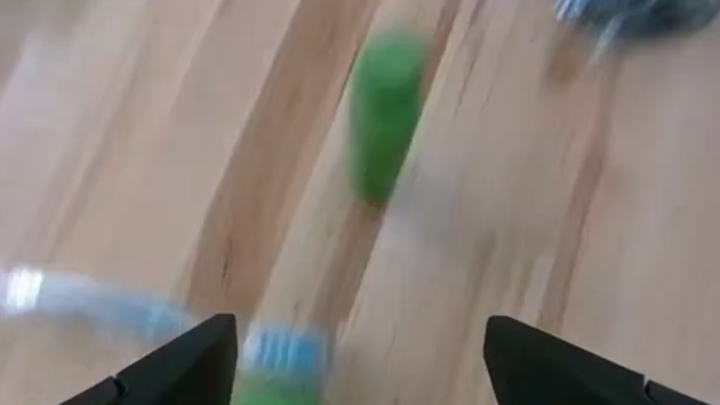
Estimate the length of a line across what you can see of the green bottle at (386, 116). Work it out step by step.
Actual size ≈ 2.6 cm
Edges: (350, 113), (418, 119)
Size in the image = √((418 - 350)² + (119 - 113)²) = 68 px
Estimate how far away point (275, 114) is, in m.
0.269
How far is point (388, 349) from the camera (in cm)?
23.9
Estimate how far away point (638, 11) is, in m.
0.269
